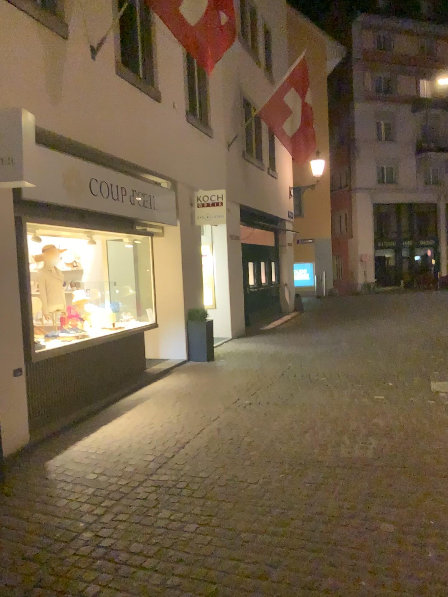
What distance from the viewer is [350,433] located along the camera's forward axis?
446cm

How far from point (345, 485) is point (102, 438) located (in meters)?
2.38

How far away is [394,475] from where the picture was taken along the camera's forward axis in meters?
3.57

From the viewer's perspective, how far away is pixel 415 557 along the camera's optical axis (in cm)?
260

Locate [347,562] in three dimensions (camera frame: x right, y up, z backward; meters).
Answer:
(0.66, -1.43, -2.62)

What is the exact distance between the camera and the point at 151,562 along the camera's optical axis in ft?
9.20

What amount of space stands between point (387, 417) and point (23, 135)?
4116mm

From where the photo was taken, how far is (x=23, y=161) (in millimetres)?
4004

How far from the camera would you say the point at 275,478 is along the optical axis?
370cm

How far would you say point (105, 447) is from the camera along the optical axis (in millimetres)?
4535

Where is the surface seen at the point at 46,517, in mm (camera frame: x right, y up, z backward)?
(-1207, -1546, -3391)

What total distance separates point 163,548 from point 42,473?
5.20ft

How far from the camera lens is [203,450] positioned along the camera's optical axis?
438cm

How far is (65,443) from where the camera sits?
15.2 ft

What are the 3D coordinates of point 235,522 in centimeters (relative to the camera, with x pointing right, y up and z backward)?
(8, -145, -312)
